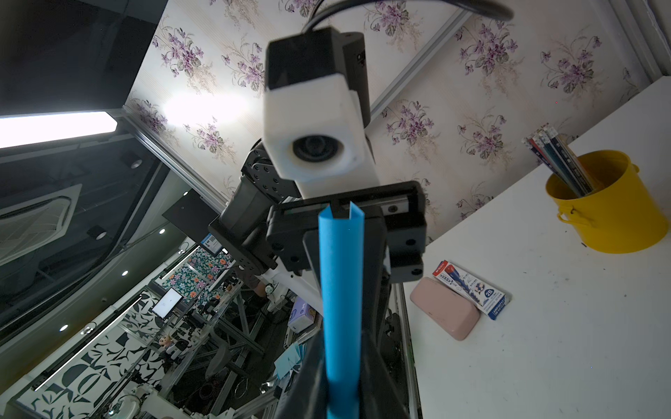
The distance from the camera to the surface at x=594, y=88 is 56 centimetres.
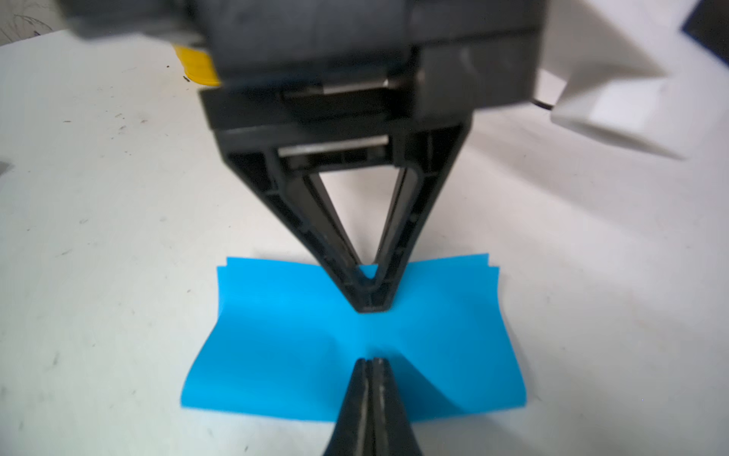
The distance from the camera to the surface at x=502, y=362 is 10 centimetres.
